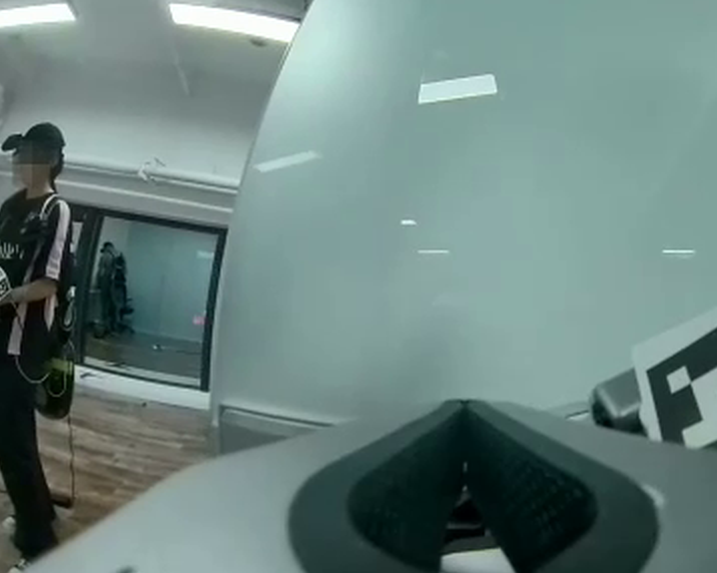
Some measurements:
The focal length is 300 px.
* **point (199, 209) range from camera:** 2.75 meters.
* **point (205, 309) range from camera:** 2.90 meters.
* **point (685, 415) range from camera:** 0.06 meters.
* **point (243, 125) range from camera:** 2.77 meters.
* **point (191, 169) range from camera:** 2.64 meters.
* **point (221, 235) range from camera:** 2.96 meters.
